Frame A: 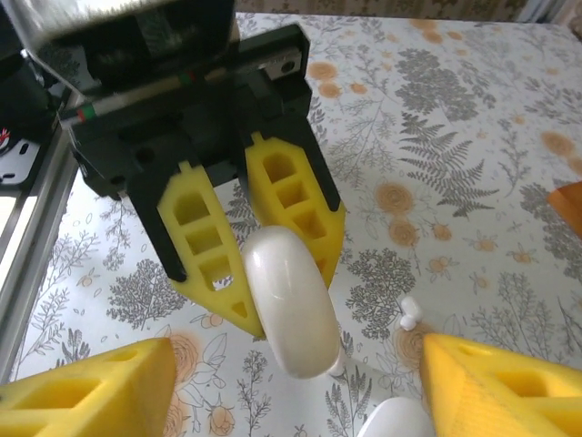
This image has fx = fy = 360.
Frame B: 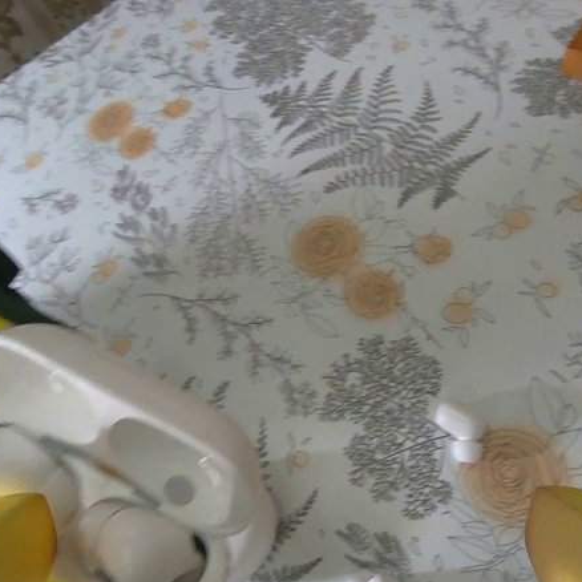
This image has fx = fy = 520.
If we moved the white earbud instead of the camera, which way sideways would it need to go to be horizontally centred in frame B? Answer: right
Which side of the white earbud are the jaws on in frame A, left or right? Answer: left
